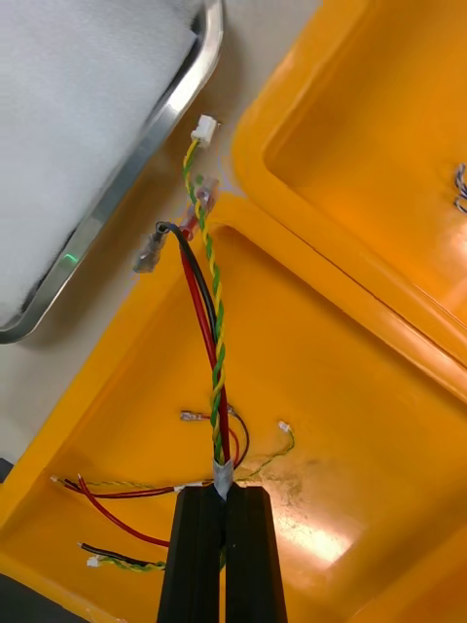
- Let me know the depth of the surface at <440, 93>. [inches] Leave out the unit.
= 8.7
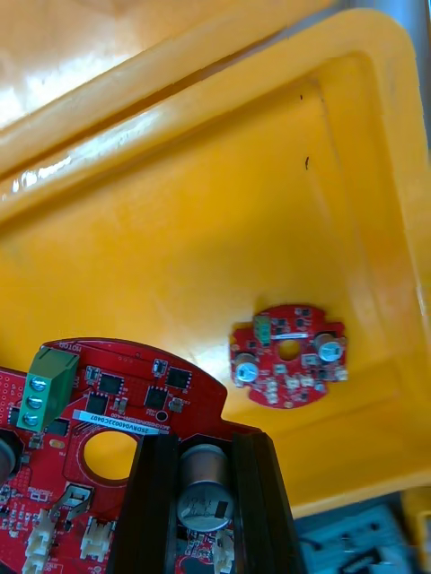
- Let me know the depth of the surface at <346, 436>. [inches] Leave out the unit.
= 12.1
